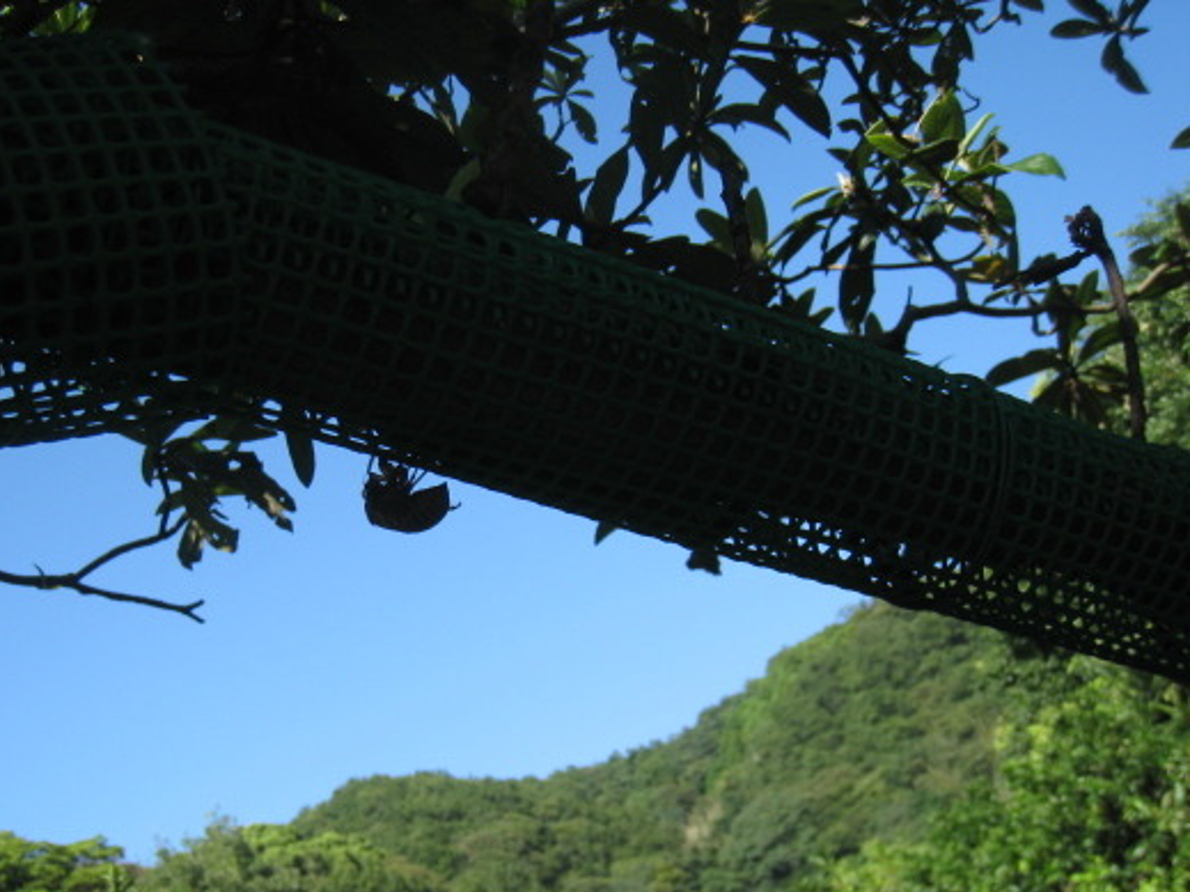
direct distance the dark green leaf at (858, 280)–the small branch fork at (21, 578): 51 cm
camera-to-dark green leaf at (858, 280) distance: 120 cm
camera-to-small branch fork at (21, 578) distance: 92 cm
